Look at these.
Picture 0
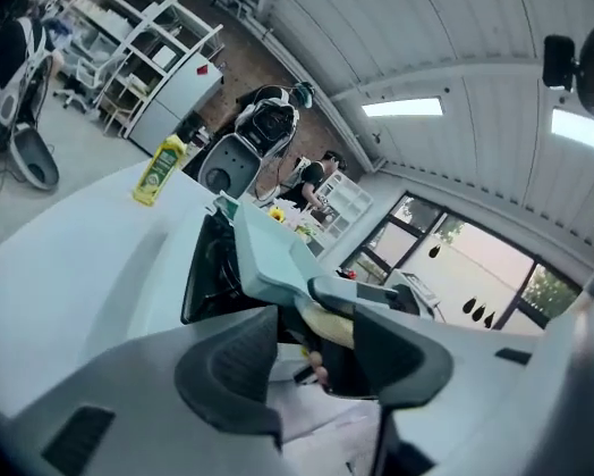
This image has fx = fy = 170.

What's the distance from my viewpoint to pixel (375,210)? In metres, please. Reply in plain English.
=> The camera sees pixel (375,210) at a depth of 3.36 metres.
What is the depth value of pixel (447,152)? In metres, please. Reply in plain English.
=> The distance between the lens and pixel (447,152) is 1.87 metres.
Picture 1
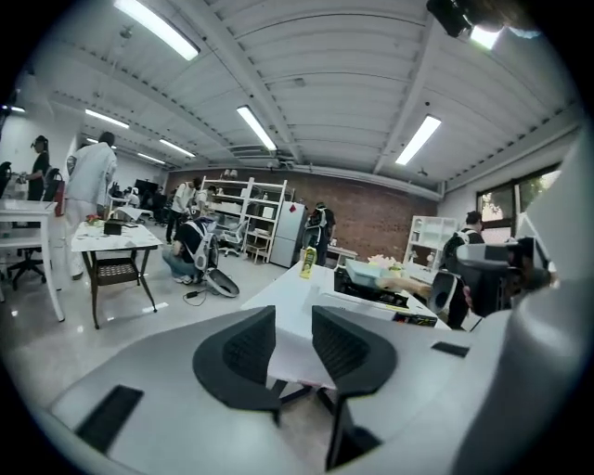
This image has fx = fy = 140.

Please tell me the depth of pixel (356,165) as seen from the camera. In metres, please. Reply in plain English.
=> Pixel (356,165) sits 3.41 metres from the camera.
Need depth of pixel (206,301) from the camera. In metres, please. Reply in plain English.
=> Pixel (206,301) is at a depth of 1.37 metres.
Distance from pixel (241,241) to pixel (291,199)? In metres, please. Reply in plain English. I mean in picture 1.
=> The real-world distance between pixel (291,199) and pixel (241,241) is approximately 1.83 metres.
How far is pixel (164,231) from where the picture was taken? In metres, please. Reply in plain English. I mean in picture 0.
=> Seen from the camera, pixel (164,231) lies at a depth of 0.30 metres.
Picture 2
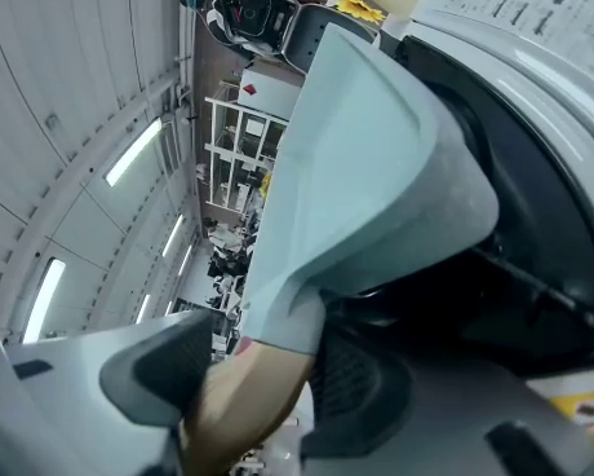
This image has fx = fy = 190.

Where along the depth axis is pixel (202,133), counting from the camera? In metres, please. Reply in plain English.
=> The distance from the camera to pixel (202,133) is 3.57 metres.
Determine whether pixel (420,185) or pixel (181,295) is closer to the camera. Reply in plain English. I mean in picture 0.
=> The nearer to the camera, of pixel (420,185) and pixel (181,295), is pixel (181,295).
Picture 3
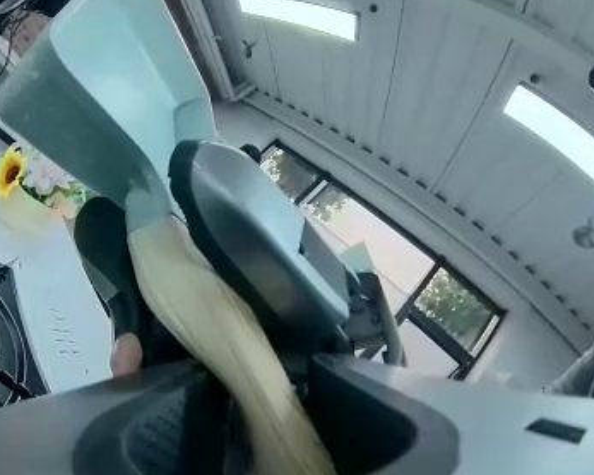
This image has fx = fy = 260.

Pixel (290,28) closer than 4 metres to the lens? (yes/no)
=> yes
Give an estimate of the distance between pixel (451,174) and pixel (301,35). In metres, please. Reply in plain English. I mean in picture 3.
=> The vector from pixel (451,174) to pixel (301,35) has a length of 2.09 metres.
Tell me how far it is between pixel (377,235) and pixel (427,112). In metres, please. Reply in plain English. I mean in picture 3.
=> The Euclidean distance from pixel (377,235) to pixel (427,112) measures 1.54 metres.
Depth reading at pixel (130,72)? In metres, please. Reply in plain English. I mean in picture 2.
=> Pixel (130,72) is at a depth of 1.46 metres.
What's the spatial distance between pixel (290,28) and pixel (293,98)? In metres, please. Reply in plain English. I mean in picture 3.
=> In the real scene, pixel (290,28) and pixel (293,98) are separated by 1.05 metres, point to point.
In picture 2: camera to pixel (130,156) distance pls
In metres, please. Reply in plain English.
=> Along the camera's viewing axis, pixel (130,156) is 1.80 metres out.
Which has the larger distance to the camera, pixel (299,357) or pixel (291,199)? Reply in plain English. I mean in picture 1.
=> Between pixel (299,357) and pixel (291,199), the object deeper in the scene is pixel (291,199).
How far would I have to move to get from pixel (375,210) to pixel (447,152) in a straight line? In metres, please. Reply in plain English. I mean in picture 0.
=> Measured point to point, pixel (375,210) and pixel (447,152) are 1.78 metres apart.
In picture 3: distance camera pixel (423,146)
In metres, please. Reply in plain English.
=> Seen from the camera, pixel (423,146) lies at a depth of 2.43 metres.
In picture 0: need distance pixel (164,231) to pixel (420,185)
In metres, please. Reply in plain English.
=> Pixel (164,231) and pixel (420,185) sit about 3.85 metres from each other.
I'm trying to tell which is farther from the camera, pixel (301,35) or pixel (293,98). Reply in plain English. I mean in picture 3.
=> In terms of distance to the camera, between pixel (301,35) and pixel (293,98) the larger belongs to pixel (293,98).
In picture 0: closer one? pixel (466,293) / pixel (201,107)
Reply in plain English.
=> Measured from the camera, the closer of pixel (466,293) and pixel (201,107) is pixel (466,293).
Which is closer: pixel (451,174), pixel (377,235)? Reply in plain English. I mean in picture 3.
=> Between pixel (451,174) and pixel (377,235), the one closer to the camera is pixel (451,174).
